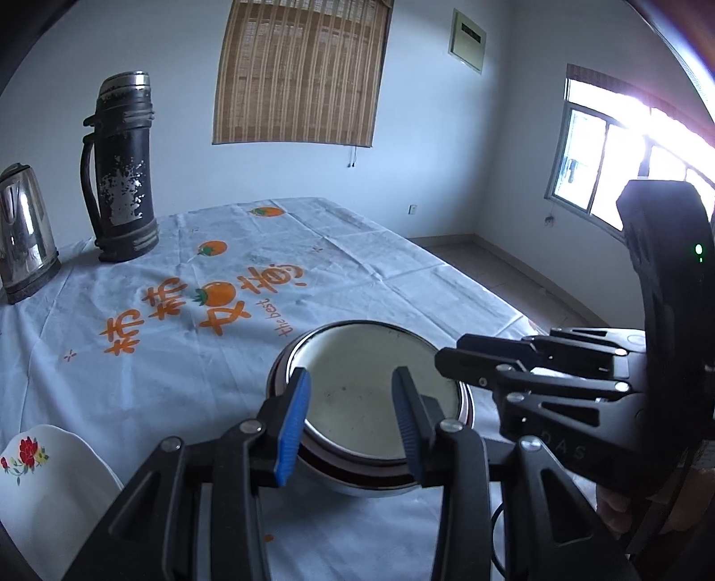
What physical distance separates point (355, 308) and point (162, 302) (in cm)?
24.3

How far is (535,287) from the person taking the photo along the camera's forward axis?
2.49 meters

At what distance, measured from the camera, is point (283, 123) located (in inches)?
57.51

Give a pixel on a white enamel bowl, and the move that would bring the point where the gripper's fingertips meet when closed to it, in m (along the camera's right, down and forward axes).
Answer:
(365, 389), offset (0.011, 0.023, 0.052)

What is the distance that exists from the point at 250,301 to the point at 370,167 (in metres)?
2.00

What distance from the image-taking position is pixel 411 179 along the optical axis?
7.321ft

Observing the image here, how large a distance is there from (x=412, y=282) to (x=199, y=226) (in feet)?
1.43

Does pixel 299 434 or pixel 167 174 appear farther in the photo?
pixel 167 174

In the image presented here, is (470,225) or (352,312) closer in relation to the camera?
(352,312)

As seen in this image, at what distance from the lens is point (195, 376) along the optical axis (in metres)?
0.21

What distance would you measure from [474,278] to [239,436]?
2.62m

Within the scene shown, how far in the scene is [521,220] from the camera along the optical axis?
2.61 meters

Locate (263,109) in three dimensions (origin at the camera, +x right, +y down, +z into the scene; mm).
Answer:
(-544, -1243, 1340)

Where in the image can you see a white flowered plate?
(41,482)

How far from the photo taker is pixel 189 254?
0.39 meters

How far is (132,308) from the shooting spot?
26.2 centimetres

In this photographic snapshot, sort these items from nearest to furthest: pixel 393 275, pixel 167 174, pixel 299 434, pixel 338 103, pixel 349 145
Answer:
1. pixel 299 434
2. pixel 393 275
3. pixel 167 174
4. pixel 338 103
5. pixel 349 145

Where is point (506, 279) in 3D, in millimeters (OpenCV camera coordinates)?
(1640, -274, 2505)

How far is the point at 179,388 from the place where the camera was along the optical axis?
19.6 cm
